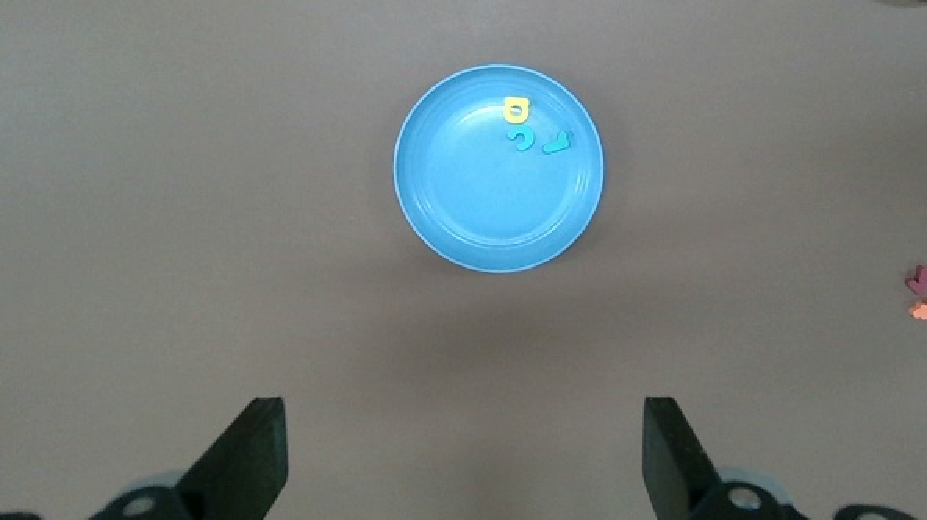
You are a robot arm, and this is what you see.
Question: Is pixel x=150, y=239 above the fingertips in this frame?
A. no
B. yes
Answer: B.

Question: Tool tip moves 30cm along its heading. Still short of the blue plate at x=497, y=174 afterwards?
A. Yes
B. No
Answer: A.

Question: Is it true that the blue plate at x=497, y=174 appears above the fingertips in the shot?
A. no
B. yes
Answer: B.

